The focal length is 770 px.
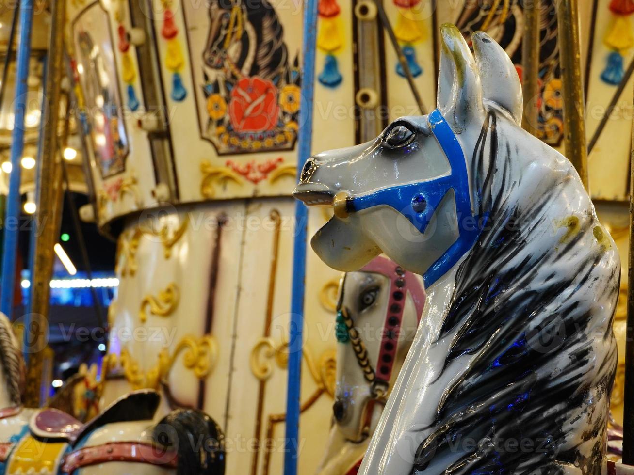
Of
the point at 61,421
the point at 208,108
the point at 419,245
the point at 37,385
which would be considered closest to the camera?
the point at 419,245

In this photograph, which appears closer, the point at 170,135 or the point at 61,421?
the point at 61,421

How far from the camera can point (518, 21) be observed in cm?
305

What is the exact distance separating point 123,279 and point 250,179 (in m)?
0.99

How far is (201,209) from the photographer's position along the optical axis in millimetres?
3632

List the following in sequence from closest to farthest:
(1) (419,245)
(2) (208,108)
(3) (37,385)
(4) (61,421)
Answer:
(1) (419,245)
(4) (61,421)
(3) (37,385)
(2) (208,108)

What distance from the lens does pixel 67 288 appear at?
11356 mm

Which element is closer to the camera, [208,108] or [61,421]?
[61,421]

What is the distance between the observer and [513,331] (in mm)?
817

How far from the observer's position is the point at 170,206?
371 cm

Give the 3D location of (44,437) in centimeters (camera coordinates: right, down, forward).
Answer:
(-84, 62, 238)

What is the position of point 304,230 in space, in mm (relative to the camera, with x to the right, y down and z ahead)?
(-36, -20, 2307)

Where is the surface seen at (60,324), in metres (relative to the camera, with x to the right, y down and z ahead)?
(-2.96, 1.00, 8.91)

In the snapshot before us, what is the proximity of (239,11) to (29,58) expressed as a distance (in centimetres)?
92

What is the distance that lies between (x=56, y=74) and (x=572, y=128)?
2.37m

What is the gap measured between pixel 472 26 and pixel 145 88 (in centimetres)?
155

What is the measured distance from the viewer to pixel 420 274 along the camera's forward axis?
952 mm

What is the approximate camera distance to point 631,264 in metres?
1.10

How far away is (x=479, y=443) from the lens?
80 cm

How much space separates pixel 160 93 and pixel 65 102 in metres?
2.86

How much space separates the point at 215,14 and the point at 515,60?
1349 mm

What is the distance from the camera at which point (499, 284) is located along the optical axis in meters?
0.84

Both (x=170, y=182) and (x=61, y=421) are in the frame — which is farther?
(x=170, y=182)
